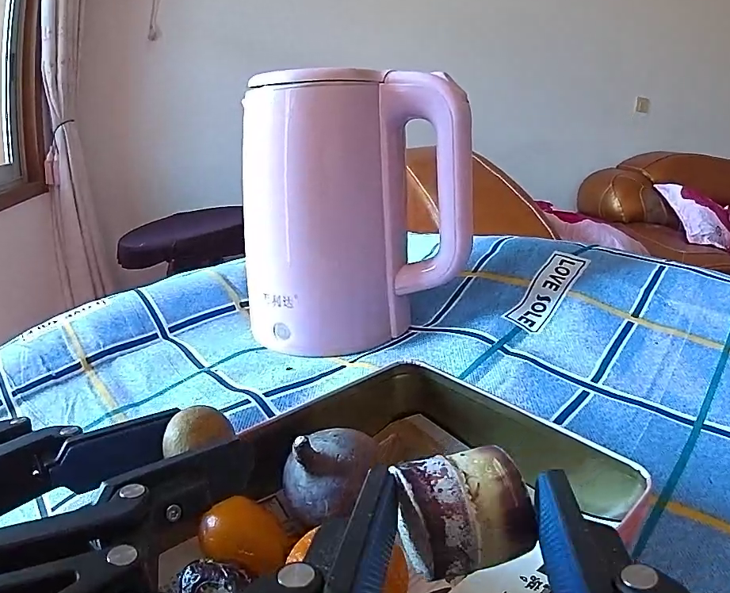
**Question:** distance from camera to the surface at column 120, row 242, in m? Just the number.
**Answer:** 1.72

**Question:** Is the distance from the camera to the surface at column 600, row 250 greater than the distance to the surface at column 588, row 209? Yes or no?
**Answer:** No.

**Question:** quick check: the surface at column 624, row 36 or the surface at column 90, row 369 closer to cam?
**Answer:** surface at column 90, row 369

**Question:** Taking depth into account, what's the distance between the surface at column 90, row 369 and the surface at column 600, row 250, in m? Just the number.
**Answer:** 0.46

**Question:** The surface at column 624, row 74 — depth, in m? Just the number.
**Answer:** 2.20

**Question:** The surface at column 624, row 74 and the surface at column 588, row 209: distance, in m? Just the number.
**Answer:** 0.84

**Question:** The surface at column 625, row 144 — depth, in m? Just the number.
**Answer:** 2.33

